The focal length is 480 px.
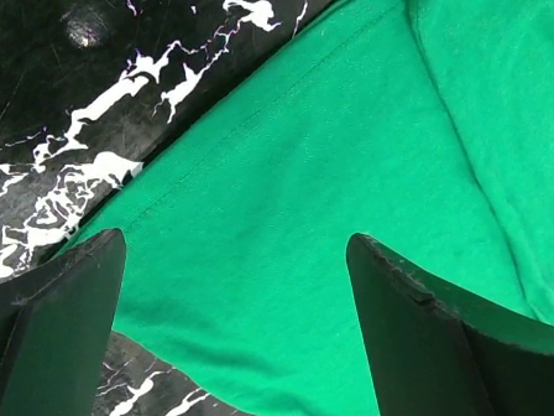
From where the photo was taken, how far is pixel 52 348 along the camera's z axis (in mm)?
94

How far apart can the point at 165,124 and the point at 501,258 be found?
26.9 centimetres

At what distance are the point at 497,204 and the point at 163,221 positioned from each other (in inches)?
8.38

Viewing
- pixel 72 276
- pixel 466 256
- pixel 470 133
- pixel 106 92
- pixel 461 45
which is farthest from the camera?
pixel 466 256

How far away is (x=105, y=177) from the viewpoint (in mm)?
175

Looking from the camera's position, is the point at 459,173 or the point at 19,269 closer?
the point at 19,269

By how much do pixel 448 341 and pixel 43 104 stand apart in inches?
5.39

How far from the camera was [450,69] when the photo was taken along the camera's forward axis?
229 millimetres

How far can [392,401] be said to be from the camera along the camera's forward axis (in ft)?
0.37

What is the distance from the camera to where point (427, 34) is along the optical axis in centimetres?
21.0

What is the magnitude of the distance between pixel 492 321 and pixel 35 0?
0.14 meters

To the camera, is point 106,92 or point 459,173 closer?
point 106,92

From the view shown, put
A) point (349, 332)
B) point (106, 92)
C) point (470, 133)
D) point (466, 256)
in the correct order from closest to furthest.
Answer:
point (106, 92) < point (470, 133) < point (349, 332) < point (466, 256)

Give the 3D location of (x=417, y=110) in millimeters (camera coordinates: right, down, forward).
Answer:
(67, -47, 236)

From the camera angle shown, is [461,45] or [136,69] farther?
[461,45]

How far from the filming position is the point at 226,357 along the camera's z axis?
0.842 feet

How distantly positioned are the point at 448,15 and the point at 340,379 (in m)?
0.23

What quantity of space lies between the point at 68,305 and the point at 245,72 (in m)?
0.11

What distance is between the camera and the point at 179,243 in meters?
0.21

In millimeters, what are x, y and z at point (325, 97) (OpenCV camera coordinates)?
(20, -47, 205)

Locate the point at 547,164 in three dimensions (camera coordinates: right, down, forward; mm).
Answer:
(169, -28, 311)

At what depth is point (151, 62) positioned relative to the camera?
16.2 cm

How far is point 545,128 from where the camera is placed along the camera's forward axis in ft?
0.96
